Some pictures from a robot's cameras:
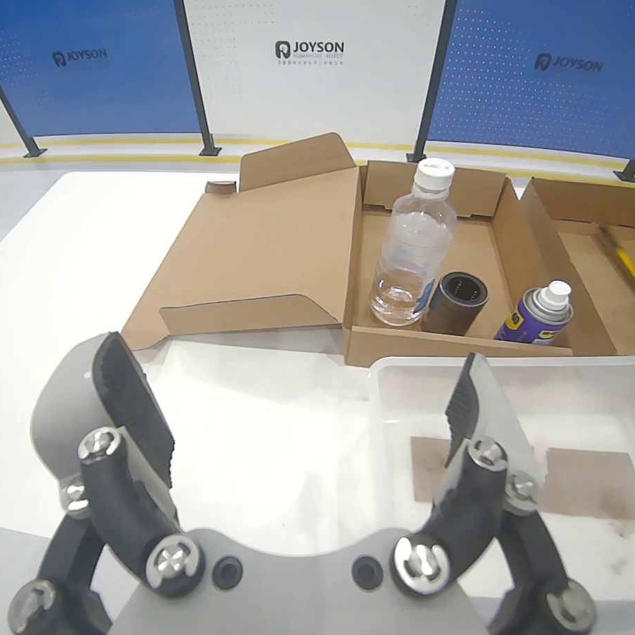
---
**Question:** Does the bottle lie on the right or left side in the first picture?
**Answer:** Right.

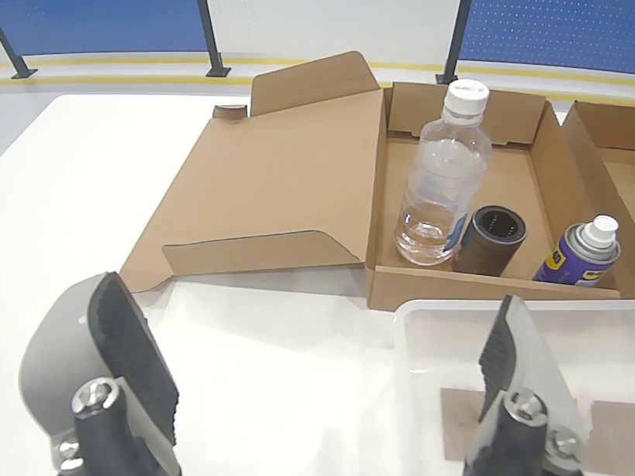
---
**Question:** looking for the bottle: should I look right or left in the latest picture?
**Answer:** Right.

